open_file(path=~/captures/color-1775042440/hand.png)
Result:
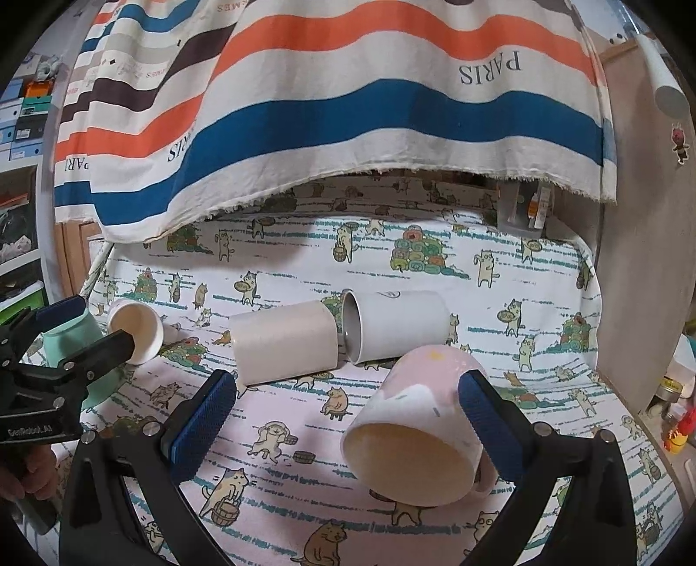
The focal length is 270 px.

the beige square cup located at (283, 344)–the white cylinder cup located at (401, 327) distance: 120 millimetres
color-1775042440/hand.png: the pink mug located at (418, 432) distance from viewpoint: 111 millimetres
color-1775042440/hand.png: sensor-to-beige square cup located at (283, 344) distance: 241 millimetres
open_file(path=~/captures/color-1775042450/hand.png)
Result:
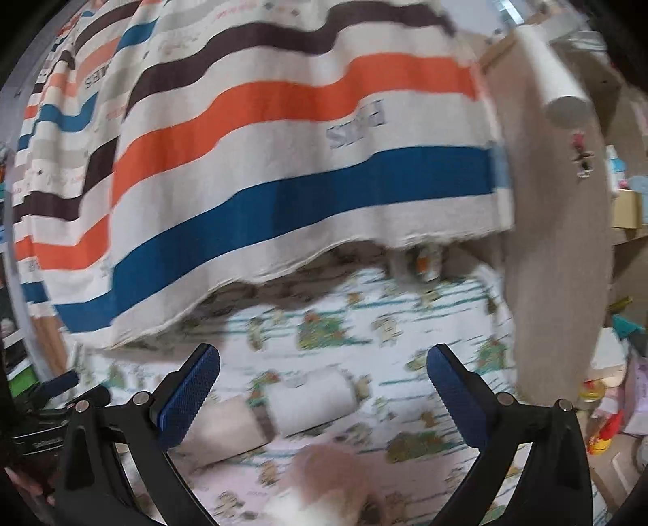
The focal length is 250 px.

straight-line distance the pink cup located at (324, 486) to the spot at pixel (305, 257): 255 millimetres
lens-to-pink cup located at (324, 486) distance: 143 millimetres
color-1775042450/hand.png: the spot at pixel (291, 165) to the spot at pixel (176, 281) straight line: 207 millimetres
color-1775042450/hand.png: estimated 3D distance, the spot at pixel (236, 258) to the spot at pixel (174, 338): 221 millimetres
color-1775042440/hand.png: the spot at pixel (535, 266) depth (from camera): 312 millimetres
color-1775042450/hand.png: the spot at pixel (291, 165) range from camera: 282 millimetres
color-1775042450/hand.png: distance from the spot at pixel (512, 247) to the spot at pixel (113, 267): 576 millimetres
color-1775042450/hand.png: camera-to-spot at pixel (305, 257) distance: 314 millimetres
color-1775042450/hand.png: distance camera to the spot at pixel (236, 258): 309 millimetres
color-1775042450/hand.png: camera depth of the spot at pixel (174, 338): 380 millimetres
